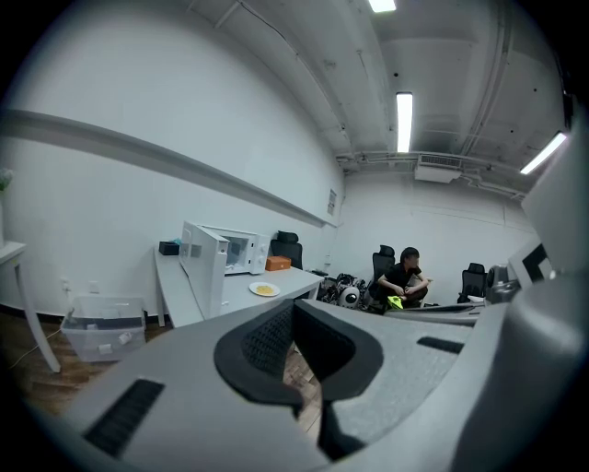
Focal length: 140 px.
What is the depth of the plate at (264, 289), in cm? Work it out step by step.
Physical size ≈ 14.8 cm
Edges: (249, 289), (279, 289)
Size in pixels = 279 - 249 = 30 px
Depth = focal length * physical size / size in pixels = 140 * 14.8 / 30 = 69.1 cm
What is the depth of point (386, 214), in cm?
303.3
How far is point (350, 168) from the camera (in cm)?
337.1
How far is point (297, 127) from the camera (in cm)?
179.8
